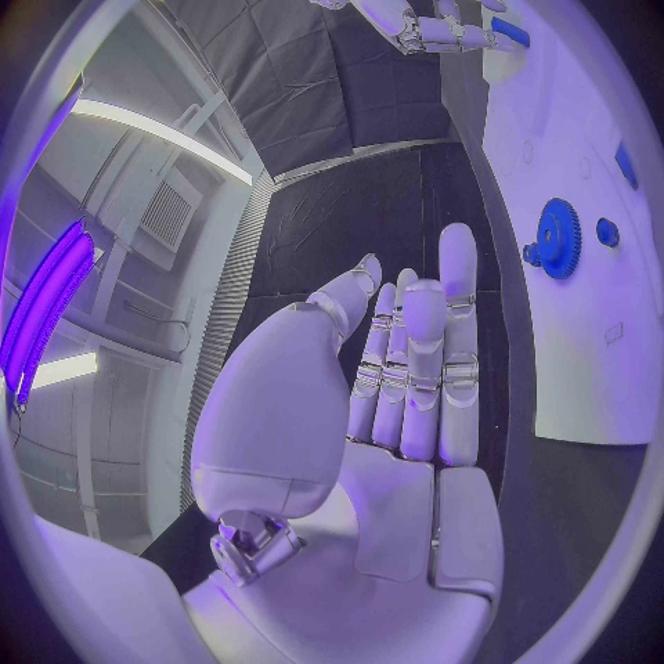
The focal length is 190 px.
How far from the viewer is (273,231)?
3.980ft

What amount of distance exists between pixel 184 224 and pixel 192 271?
0.473 meters

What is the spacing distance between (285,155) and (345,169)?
447mm

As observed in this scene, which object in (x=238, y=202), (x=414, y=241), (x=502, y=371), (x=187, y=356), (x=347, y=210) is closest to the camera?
(x=502, y=371)

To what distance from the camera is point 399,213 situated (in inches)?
32.38

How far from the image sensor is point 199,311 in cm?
135.4

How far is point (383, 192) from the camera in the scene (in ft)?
2.928

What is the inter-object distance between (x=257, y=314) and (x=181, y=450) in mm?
1128

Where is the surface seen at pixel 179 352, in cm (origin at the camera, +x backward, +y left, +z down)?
(-133.3, 139.1, 13.1)

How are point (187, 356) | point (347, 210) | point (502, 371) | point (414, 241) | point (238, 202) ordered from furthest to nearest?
point (238, 202)
point (187, 356)
point (347, 210)
point (414, 241)
point (502, 371)

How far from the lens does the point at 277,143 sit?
1.011 m

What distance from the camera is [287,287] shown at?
100.8 centimetres

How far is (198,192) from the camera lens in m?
1.581

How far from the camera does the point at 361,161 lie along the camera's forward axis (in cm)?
103.8

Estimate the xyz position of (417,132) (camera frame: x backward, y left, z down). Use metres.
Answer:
(-0.845, -0.509, -1.005)

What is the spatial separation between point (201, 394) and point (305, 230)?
3.807 feet

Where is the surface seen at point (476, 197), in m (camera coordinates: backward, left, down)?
(-0.666, -0.686, -0.531)

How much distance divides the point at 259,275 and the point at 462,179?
4.188 ft

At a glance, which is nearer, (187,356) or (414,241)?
(414,241)

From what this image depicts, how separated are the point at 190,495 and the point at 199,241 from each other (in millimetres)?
1958

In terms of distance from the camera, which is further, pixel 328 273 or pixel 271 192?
pixel 271 192

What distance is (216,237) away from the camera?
5.116ft
